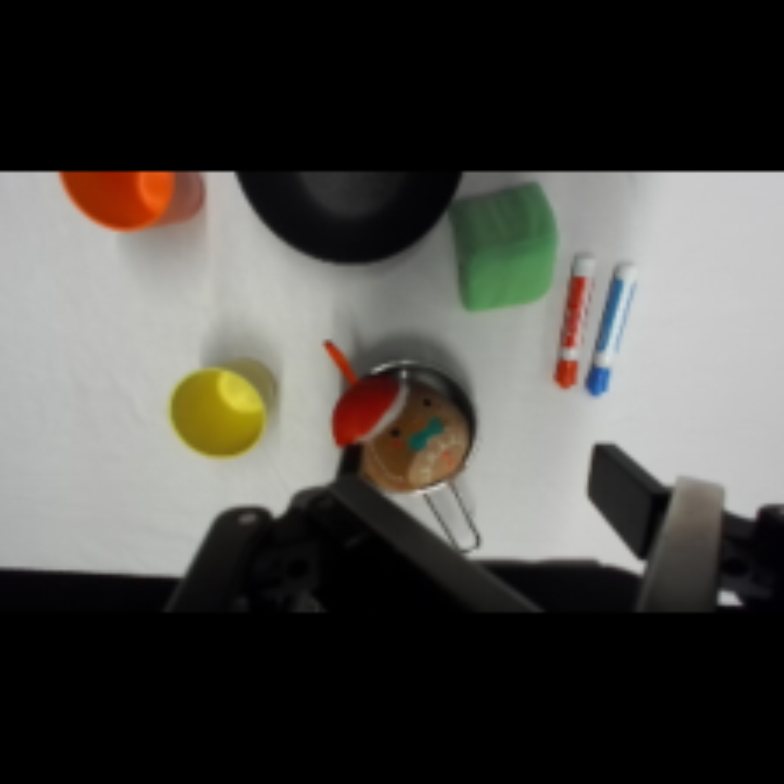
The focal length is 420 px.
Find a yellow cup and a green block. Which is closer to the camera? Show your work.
Yellow cup: pixel (218, 411), depth ≈ 41.8 cm
Green block: pixel (505, 246), depth ≈ 34.8 cm
Depths: 34.8 < 41.8
Closer to the camera: green block
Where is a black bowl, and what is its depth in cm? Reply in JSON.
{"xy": [351, 215], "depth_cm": 37.7}
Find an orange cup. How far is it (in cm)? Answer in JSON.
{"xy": [124, 197], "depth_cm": 34.6}
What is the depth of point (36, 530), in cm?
47.0
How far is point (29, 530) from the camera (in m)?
0.47
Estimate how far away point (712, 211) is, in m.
0.39
